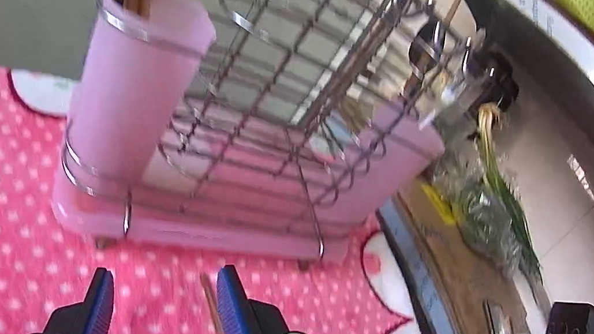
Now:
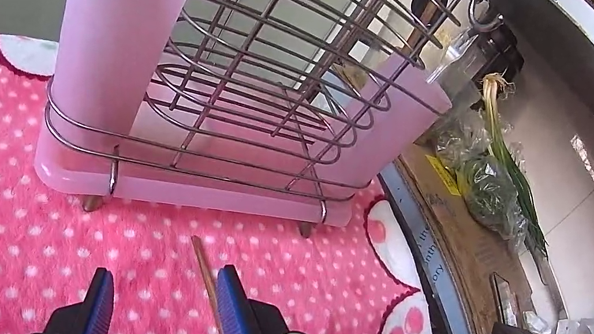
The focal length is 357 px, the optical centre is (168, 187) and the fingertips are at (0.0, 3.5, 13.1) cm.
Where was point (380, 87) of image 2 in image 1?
[376, 136]
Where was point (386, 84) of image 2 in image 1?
[382, 135]
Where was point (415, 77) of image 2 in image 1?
[409, 127]
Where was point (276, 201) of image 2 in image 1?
[277, 240]
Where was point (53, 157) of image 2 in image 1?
[69, 199]
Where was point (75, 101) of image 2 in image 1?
[93, 151]
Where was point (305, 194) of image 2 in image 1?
[304, 232]
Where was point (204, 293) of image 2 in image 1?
[210, 327]
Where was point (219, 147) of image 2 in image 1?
[225, 193]
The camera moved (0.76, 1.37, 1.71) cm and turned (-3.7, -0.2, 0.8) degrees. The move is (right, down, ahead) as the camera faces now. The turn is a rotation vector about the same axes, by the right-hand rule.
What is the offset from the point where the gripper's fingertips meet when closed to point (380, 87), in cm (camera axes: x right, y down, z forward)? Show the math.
Same point in image 1: (376, 136)
Lens distortion: too large to triangulate
Estimated depth ≈ 21.1 cm
Right of the camera ≈ 14.9 cm
Down from the camera ≈ -7.0 cm
Offset = (right, down, depth) - fingertips = (14.9, -7.0, 21.1) - (0.0, 3.5, 13.1) = (14.9, -10.5, 8.0) cm
Would the fingertips close on that exact spot? no
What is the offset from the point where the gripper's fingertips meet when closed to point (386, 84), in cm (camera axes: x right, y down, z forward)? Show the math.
Same point in image 1: (382, 135)
Lens distortion: too large to triangulate
Estimated depth ≈ 19.1 cm
Right of the camera ≈ 14.0 cm
Down from the camera ≈ -6.6 cm
Offset = (right, down, depth) - fingertips = (14.0, -6.6, 19.1) - (0.0, 3.5, 13.1) = (14.0, -10.1, 6.0) cm
Would the fingertips close on that exact spot? no
